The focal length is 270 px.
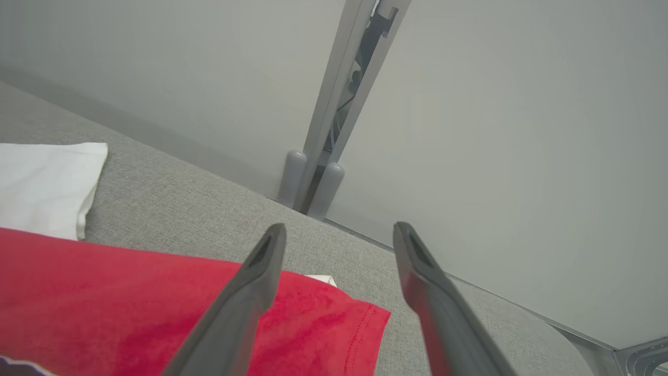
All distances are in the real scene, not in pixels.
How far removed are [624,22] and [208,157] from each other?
0.657 meters

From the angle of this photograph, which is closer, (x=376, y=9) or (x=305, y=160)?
(x=376, y=9)

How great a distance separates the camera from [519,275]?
575 millimetres

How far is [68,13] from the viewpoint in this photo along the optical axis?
402 mm

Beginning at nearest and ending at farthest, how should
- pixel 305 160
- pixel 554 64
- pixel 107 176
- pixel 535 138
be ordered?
pixel 107 176 → pixel 554 64 → pixel 535 138 → pixel 305 160

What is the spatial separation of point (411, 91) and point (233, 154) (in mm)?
350

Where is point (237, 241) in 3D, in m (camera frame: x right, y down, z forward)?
(-0.085, 0.048, 0.239)

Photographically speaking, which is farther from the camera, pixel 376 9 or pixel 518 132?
pixel 518 132

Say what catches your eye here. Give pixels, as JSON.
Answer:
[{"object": "garment", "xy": [124, 293]}, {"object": "small white tag", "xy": [320, 277]}]

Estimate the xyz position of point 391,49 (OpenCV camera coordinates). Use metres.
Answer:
(0.079, -0.190, 0.365)

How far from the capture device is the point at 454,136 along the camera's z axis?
418 millimetres

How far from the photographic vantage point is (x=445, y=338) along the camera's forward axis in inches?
2.47

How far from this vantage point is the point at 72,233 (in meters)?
0.188

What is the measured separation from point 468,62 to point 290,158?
323 millimetres

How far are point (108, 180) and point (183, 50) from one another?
10.89 inches

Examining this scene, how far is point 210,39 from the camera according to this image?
0.394 metres

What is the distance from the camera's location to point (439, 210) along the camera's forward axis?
520mm

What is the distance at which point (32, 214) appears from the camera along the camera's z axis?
18.5 centimetres
